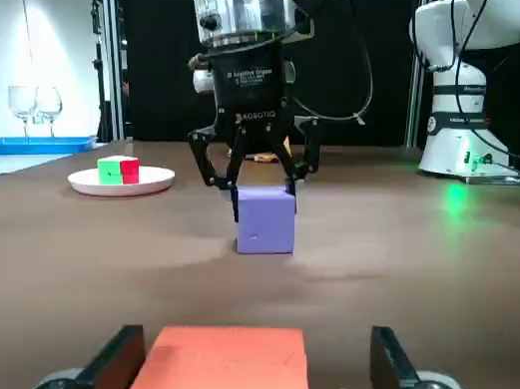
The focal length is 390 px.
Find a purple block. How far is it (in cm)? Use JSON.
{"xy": [265, 218], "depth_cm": 40.3}
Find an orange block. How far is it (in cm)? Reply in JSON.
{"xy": [227, 381], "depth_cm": 13.5}
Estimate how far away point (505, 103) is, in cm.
90.9
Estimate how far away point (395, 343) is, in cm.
12.4
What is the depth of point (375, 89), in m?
1.527
